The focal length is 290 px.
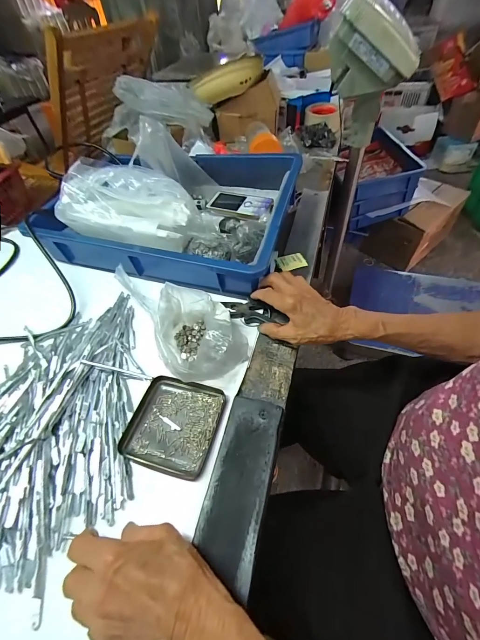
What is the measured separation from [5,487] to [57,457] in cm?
5.0

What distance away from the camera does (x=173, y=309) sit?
369mm

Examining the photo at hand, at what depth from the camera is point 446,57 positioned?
6.175 ft

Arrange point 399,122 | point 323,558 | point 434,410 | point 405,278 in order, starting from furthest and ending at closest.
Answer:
point 399,122 > point 405,278 > point 323,558 > point 434,410

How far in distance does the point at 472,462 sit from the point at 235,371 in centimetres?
23.4

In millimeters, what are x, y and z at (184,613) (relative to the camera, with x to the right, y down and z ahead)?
(-36, 189, 187)

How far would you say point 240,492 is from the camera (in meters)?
0.274

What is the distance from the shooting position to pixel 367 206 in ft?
3.797

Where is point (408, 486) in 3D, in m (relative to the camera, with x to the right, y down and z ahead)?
(0.161, 0.160, 0.279)

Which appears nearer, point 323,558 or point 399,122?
point 323,558

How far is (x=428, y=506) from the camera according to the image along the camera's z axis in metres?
0.249

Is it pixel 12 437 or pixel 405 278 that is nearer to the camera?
pixel 12 437

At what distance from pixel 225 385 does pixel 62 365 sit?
0.687ft

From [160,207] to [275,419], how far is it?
369 mm

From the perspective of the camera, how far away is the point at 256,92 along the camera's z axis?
2.418 feet

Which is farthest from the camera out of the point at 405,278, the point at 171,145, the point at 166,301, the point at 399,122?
the point at 399,122

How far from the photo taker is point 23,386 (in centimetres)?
36.7

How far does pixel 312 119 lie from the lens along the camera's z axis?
79.5 centimetres

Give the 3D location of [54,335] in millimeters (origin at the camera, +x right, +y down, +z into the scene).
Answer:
(-275, 22, 432)

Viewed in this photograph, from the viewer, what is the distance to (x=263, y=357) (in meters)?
0.377

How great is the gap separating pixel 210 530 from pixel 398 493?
0.609 ft

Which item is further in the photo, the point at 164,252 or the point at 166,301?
the point at 164,252

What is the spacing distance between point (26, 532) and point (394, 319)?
0.440 meters
